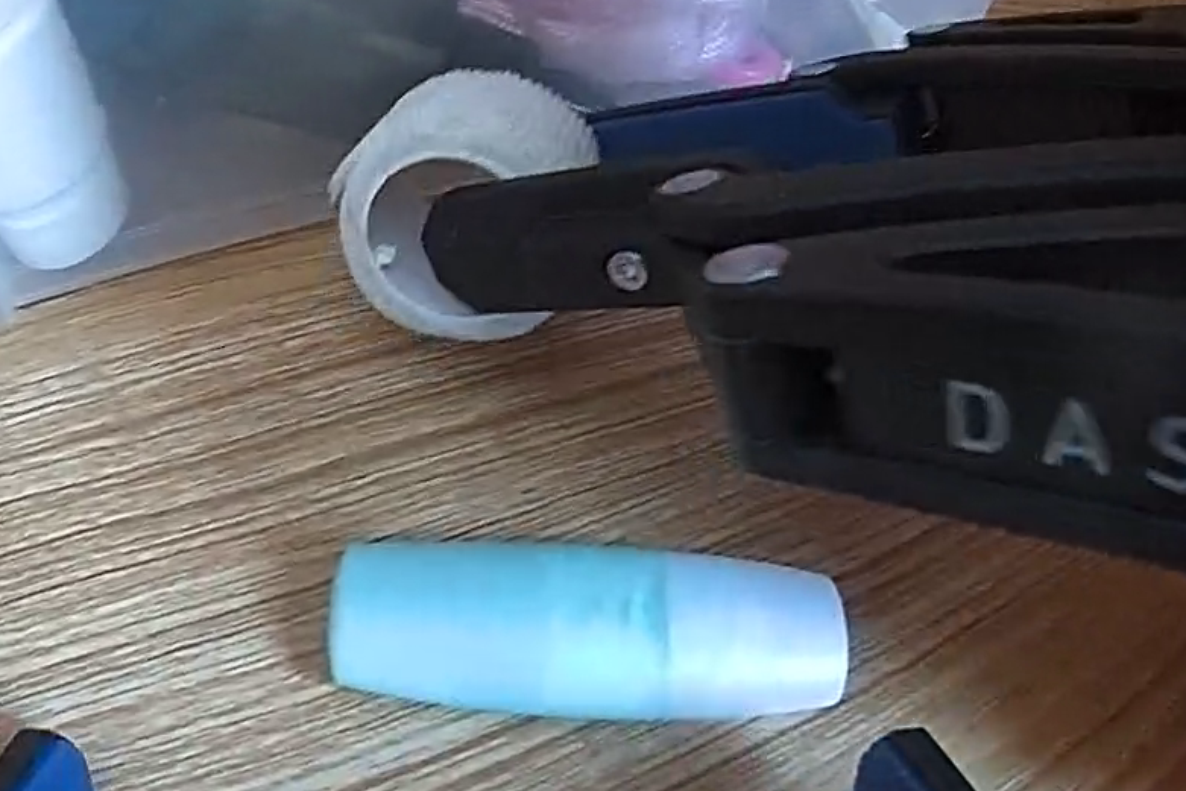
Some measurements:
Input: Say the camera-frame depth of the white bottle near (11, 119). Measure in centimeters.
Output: It's roughly 12 centimeters from the lens.
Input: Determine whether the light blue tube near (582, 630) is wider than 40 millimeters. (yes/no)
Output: No
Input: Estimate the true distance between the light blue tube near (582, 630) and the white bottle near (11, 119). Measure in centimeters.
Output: They're about 11 centimeters apart.
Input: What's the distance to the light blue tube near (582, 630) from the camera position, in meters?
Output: That's 0.12 meters.
